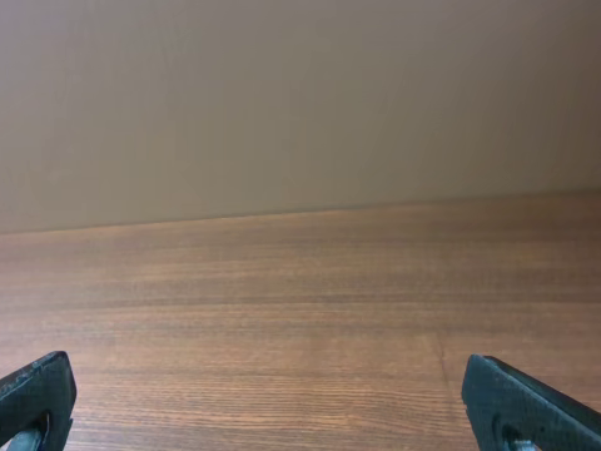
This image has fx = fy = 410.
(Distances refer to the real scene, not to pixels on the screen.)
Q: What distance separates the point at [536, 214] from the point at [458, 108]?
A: approx. 17.2 cm
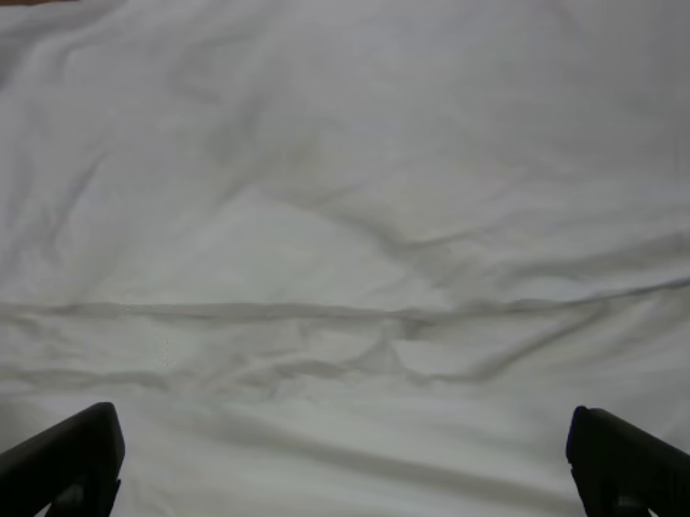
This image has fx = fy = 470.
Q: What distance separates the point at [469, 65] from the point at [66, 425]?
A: approx. 22.8 cm
